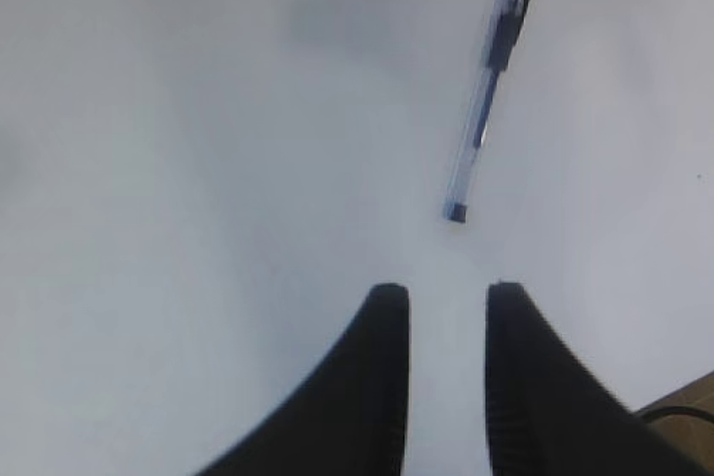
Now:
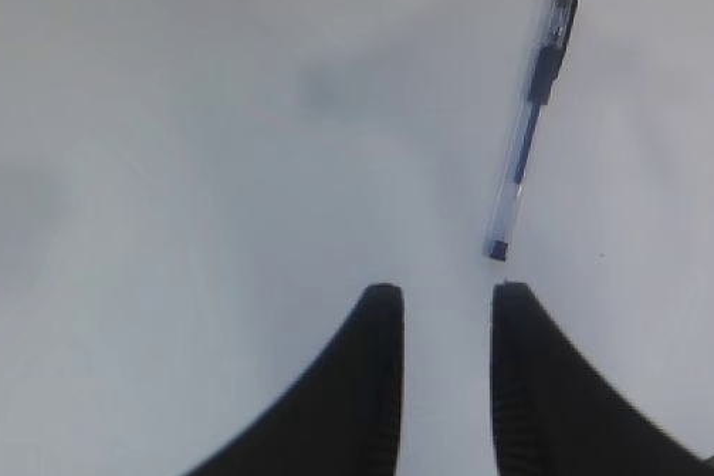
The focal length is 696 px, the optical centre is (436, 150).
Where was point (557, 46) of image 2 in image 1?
[516, 13]
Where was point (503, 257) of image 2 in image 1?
[462, 219]
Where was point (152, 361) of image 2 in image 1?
[123, 324]
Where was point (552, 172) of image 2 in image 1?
[510, 137]
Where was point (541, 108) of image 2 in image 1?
[500, 75]
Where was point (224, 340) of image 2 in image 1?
[193, 303]
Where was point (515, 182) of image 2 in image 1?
[475, 147]
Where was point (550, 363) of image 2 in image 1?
on the gripper
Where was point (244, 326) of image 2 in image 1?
[212, 289]
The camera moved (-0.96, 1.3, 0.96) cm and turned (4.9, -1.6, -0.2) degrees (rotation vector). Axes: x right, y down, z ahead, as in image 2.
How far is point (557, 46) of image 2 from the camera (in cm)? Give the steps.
Same point in image 1: (516, 13)
Lens distortion: small
Corrected for the turn = (516, 13) rotated by (-4.9, 1.6, 0.2) degrees = (535, 74)
Disparity in y = 74 − 46 = 28 px
Pixels from centre = 74 − 150 = -76 px
Depth = (focal length × move down − pixels from centre × move ahead) / disparity = (696 × 1.3 − (-76) × 0.96) / 28 = (904.8 − (-72.96)) / 28 = 977.76 / 28 = 34.9 cm
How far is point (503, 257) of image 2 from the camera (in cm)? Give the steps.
Same point in image 1: (462, 219)
Lens distortion: small
Corrected for the turn = (462, 219) rotated by (-4.9, 1.6, 0.2) degrees = (482, 280)
Disparity in y = 280 − 257 = 23 px
Pixels from centre = 280 − 150 = 130 px
Depth = (focal length × move down − pixels from centre × move ahead) / disparity = (696 × 1.3 − 130 × 0.96) / 23 = (904.8 − 124.8) / 23 = 780 / 23 = 33.9 cm
